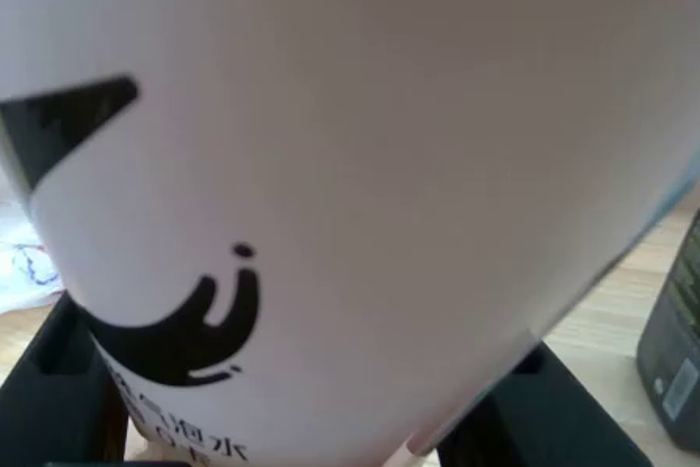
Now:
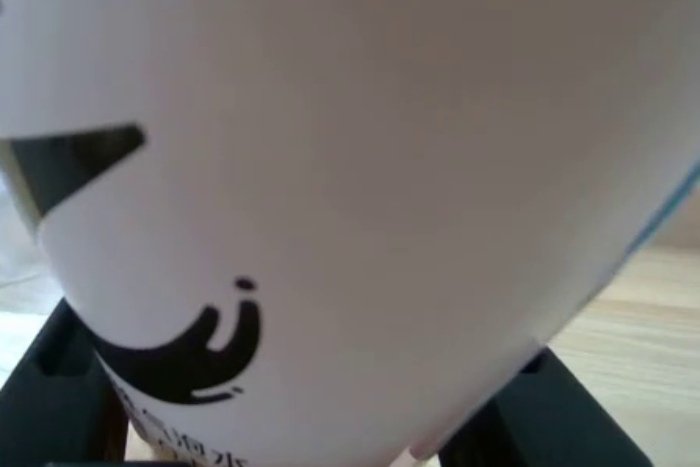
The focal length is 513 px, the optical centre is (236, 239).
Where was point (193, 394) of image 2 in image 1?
on the gripper
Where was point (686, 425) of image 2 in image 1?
hidden
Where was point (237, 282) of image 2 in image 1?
moved
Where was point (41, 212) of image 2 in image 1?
on the gripper
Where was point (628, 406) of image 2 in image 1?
hidden
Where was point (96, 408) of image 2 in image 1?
on the gripper
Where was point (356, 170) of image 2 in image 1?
out of view
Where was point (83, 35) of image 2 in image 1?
out of view
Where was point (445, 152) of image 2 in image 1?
out of view
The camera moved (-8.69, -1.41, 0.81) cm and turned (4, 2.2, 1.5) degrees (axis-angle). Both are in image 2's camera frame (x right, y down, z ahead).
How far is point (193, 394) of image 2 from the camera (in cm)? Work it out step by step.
Same point in image 1: it moves with the camera, so can't triangulate
Depth by eye ~ 6.4 cm
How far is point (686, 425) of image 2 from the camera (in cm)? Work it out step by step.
Same point in image 1: hidden, so can't triangulate
Depth by eye ~ 28.3 cm
